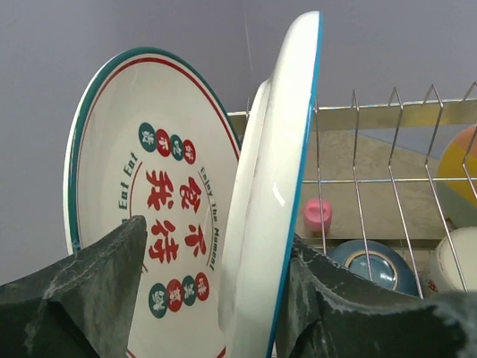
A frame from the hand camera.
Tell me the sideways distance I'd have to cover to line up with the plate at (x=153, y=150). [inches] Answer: 1.4in to the left
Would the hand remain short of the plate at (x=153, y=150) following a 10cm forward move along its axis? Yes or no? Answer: No
